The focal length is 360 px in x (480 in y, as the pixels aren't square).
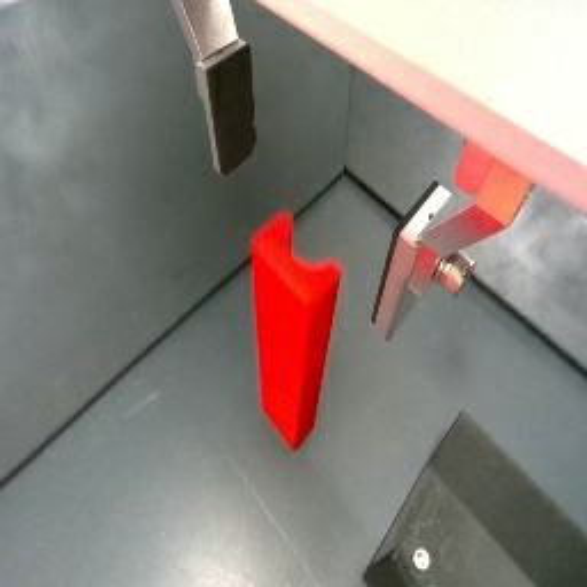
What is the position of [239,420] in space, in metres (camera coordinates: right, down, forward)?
(-0.037, 0.076, 0.285)

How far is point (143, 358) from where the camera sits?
12.06 inches

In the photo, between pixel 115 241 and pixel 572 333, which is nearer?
pixel 115 241

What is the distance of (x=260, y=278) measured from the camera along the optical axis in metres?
0.177

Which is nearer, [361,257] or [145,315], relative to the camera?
[145,315]

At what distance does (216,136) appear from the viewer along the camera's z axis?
140 millimetres

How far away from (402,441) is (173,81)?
0.959 feet

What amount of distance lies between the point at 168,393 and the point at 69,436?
77 millimetres

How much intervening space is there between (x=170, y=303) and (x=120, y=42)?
0.161 m

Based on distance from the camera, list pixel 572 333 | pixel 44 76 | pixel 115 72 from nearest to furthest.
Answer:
pixel 44 76
pixel 115 72
pixel 572 333

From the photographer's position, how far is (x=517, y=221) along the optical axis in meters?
0.326

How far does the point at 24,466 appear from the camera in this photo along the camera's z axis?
0.868 feet

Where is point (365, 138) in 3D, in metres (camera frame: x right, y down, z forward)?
(0.088, -0.130, 0.399)

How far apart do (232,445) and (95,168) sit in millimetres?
193

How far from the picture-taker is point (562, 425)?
0.289m

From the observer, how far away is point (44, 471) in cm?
26.3

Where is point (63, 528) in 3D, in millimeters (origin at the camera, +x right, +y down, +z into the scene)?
(-156, 123, 247)

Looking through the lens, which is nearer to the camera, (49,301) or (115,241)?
(49,301)

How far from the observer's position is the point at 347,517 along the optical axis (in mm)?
255

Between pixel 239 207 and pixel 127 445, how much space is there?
0.182 metres

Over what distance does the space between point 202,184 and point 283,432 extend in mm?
176

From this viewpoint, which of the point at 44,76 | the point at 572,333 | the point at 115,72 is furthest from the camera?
the point at 572,333

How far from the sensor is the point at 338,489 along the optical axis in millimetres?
263
